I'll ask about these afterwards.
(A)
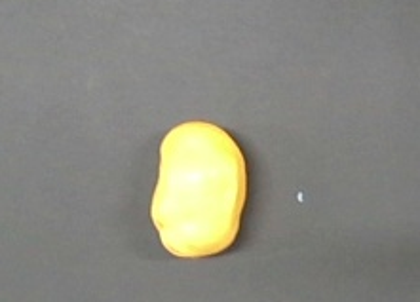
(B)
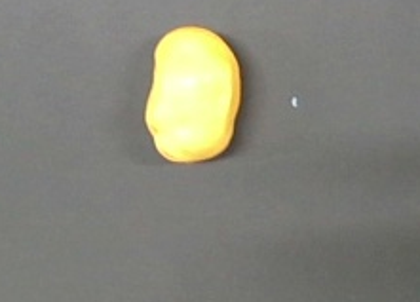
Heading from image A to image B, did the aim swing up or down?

down

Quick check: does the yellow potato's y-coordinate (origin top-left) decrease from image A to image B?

yes

